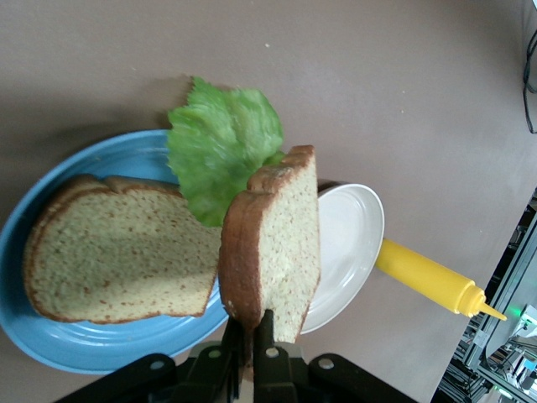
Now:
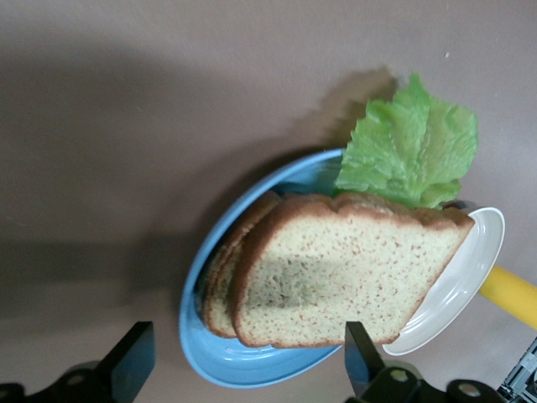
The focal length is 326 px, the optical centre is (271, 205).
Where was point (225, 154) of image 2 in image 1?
[32, 144]
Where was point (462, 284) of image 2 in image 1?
[359, 261]
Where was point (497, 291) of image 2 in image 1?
[393, 265]
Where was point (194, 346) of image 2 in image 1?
[35, 333]
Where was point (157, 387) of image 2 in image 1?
[11, 385]
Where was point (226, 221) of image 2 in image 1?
[25, 202]
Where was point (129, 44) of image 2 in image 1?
out of view
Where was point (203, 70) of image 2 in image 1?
out of view
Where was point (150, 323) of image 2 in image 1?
on the gripper
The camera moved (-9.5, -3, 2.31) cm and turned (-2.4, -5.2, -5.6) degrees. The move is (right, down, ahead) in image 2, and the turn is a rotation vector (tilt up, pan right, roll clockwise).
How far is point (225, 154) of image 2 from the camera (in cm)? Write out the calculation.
In image 1: (32, 144)
Lens distortion: small
With the camera's turn undone = (32, 144) rotated by (2.4, 5.2, 5.6) degrees = (80, 113)
Disparity in x = 80 - 225 = -145 px
Pixels from centre = 80 - 271 = -191 px
Depth = (focal length * move right - pixels from centre * move ahead) / disparity = (326 * (-9.5) - (-191) * 2.31) / (-145) = (-3097 - (-441.21)) / (-145) = -2655.79 / (-145) = 18.3 cm
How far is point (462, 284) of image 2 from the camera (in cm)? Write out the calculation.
In image 1: (359, 261)
Lens distortion: small
With the camera's turn undone = (359, 261) rotated by (2.4, 5.2, 5.6) degrees = (385, 258)
Disparity in x = 385 - 462 = -77 px
Pixels from centre = 385 - 271 = 114 px
Depth = (focal length * move right - pixels from centre * move ahead) / disparity = (326 * (-9.5) - 114 * 2.31) / (-77) = (-3097 - 263.34) / (-77) = -3360.34 / (-77) = 43.6 cm
